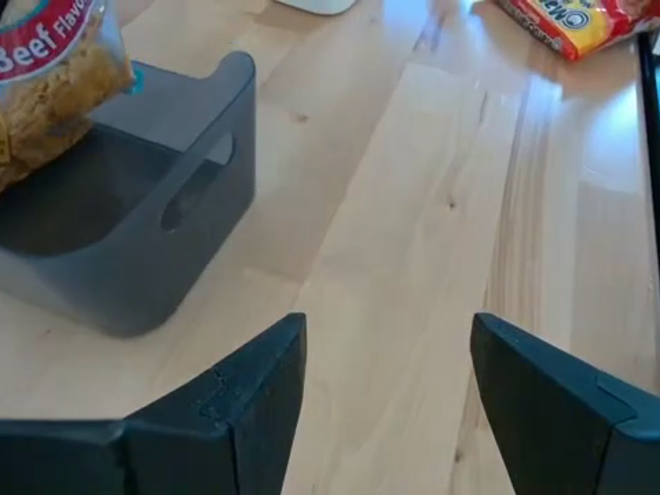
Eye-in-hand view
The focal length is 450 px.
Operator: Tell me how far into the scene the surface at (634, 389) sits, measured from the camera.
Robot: The surface at (634, 389) sits about 0.066 metres away.
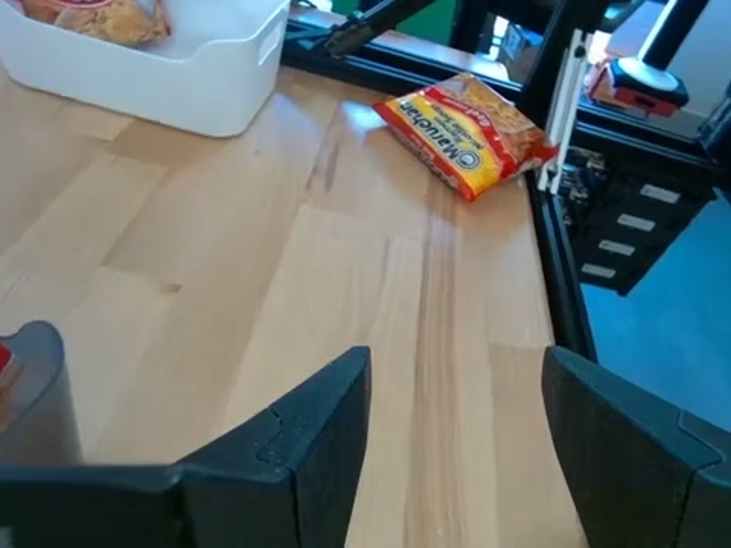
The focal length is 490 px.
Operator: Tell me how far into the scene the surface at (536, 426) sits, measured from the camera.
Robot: The surface at (536, 426) sits about 0.276 metres away.
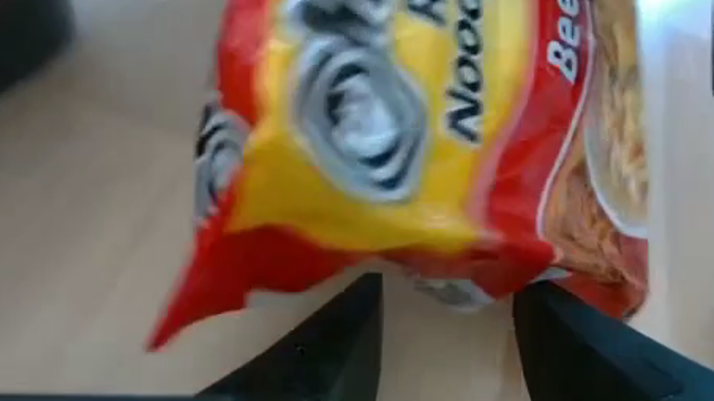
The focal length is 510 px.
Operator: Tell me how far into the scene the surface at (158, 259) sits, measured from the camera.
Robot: The surface at (158, 259) sits about 0.126 metres away.
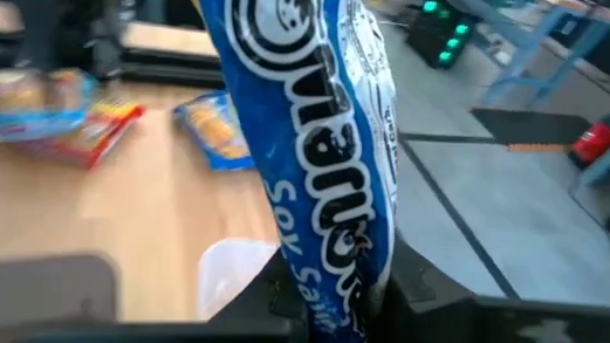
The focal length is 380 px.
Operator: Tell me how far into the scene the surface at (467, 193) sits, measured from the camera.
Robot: The surface at (467, 193) sits about 2.152 metres away.
